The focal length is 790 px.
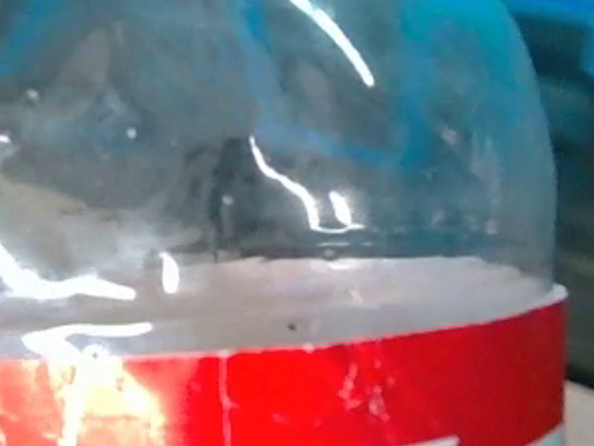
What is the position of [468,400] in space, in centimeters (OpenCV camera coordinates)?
(1.2, 1.2, 5.4)

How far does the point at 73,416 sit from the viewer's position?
0.163 ft

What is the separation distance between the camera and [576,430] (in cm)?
55.1

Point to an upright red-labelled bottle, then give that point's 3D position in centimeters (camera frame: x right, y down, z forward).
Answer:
[223,374], at (-0.5, 1.0, 4.9)

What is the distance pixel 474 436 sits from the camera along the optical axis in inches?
2.13

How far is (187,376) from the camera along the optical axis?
1.95 inches

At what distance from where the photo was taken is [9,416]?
0.05 meters

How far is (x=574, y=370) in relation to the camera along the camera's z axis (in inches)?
22.78

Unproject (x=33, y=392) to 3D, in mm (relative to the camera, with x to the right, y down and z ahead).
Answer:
(-17, 11, 50)

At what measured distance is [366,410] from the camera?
0.167 ft

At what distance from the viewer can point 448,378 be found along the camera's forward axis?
0.05 metres
